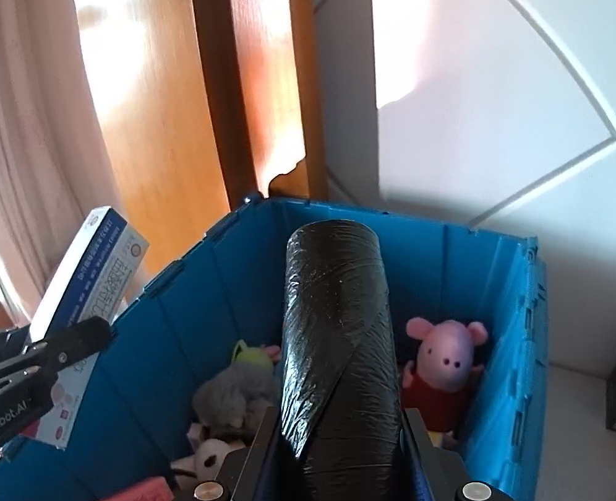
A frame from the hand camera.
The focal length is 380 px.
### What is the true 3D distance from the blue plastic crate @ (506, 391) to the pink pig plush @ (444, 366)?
I get 16.1 centimetres.

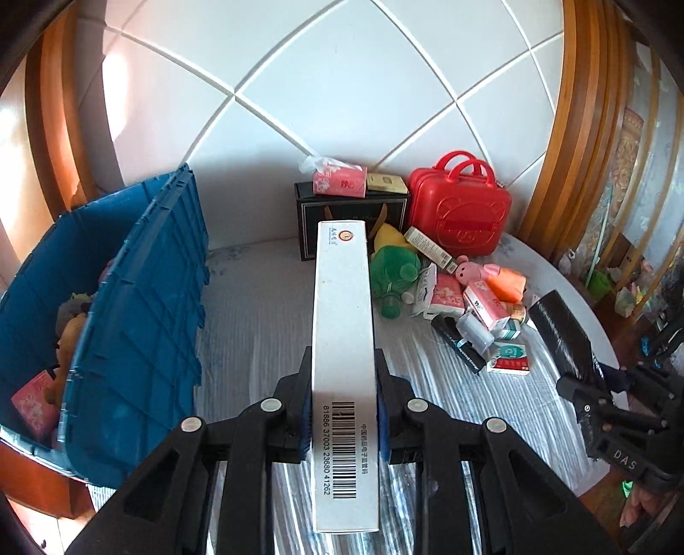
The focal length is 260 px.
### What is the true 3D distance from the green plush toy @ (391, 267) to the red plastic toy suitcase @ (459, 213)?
I get 24.5 centimetres.

